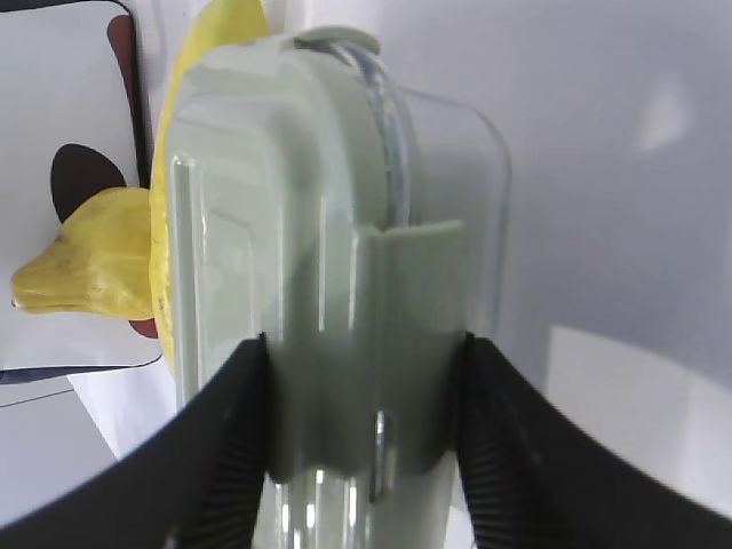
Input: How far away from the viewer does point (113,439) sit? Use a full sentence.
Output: Point (113,439) is at a depth of 60.4 cm.
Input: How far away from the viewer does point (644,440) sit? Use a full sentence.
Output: Point (644,440) is at a depth of 12.5 cm.
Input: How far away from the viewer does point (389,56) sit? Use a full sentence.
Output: Point (389,56) is at a depth of 17.2 cm.
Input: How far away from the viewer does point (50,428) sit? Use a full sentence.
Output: Point (50,428) is at a depth of 121.9 cm.
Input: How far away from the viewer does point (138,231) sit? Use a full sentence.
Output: Point (138,231) is at a depth of 29.8 cm.
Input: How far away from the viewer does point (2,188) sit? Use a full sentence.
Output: Point (2,188) is at a depth of 31.0 cm.
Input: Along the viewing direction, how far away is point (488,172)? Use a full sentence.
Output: Point (488,172) has a depth from the camera of 14.1 cm.
